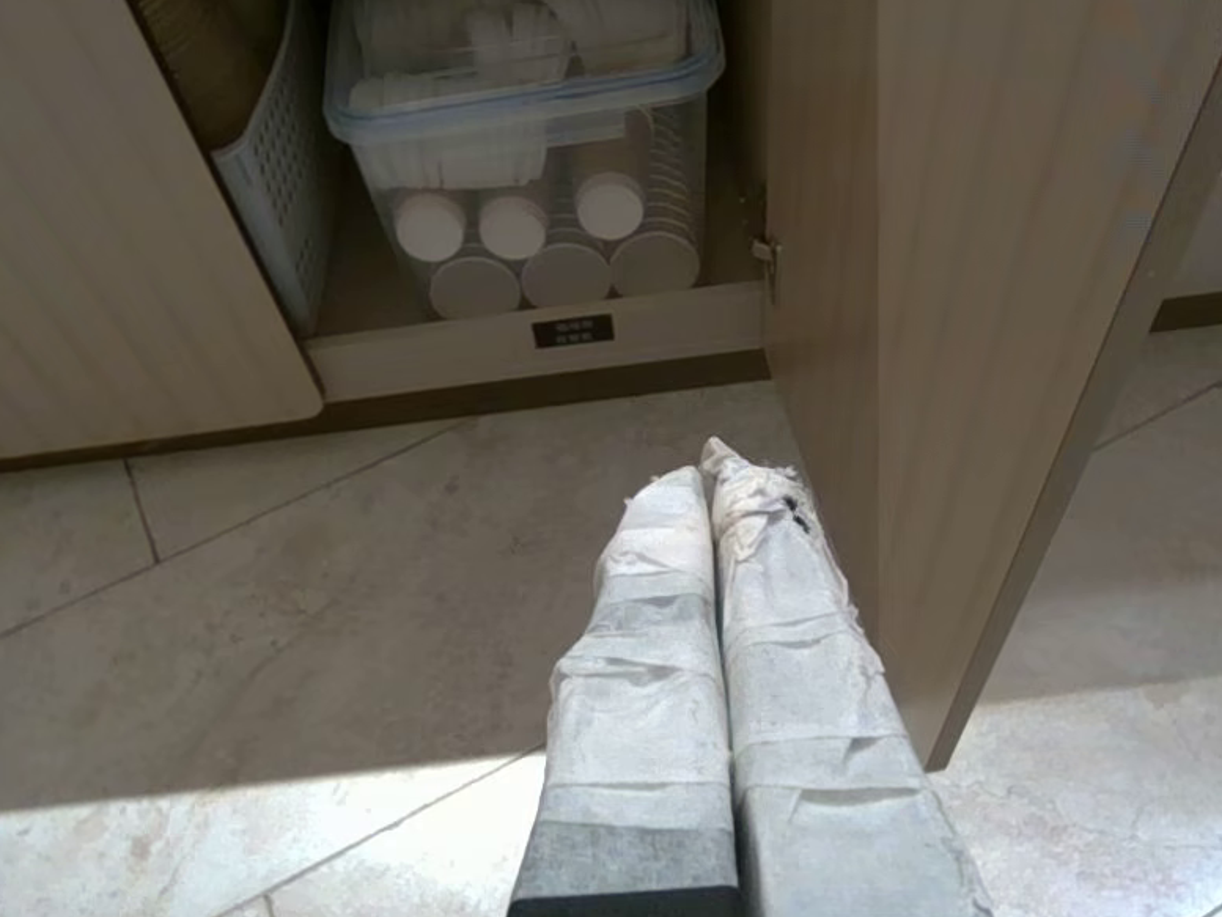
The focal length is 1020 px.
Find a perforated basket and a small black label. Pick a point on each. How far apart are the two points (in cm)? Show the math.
Perforated basket: at (277, 164), depth ≈ 83.4 cm
Small black label: at (584, 329), depth ≈ 88.4 cm
Difference across the image ≈ 28.0 cm
Depth difference = 88.4 − 83.4 = 5.0 cm
Distance = √(difference across the image² + depth difference²) = √(28.0² + 5.0²) = 28.4 cm
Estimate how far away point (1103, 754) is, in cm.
73.2
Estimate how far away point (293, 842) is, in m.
0.748
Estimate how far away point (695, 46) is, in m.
0.747
